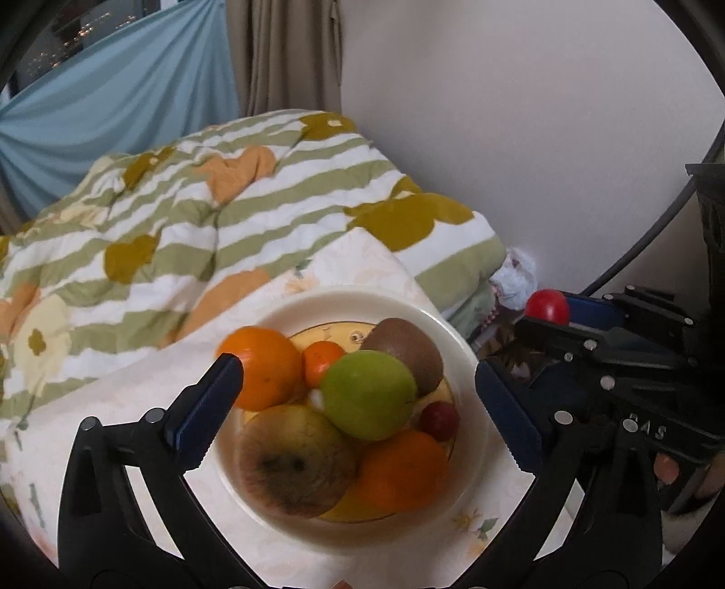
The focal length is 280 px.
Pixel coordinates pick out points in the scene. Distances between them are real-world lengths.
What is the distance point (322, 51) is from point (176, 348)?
3.972 ft

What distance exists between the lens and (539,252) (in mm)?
589

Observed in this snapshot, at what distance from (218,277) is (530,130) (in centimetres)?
71.2

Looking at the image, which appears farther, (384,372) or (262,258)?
(262,258)

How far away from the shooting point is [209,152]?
27.16 inches

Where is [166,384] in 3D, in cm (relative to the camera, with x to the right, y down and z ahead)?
(-17.0, 9.4, 18.8)

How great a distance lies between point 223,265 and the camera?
49.8cm

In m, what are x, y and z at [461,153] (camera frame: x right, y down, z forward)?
(0.277, -0.340, 0.679)

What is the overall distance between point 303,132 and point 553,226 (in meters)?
0.759

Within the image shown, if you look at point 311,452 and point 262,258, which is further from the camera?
point 262,258

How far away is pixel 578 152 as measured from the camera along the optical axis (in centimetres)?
39.2

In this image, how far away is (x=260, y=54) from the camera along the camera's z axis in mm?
781

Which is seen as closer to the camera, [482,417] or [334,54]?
[482,417]

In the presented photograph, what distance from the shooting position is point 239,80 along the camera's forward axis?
875 millimetres

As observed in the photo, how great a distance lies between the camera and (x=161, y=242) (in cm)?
44.3

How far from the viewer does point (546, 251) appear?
569 mm

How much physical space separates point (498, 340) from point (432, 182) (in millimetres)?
544

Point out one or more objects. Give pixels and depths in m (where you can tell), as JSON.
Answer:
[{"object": "cream bowl", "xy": [458, 345], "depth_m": 0.196}, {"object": "brownish apple", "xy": [293, 457], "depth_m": 0.119}, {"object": "kiwi", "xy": [403, 350], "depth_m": 0.180}, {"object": "small red fruit", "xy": [439, 421], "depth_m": 0.161}, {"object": "green apple", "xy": [367, 393], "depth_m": 0.133}, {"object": "tangerine", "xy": [321, 362]}]
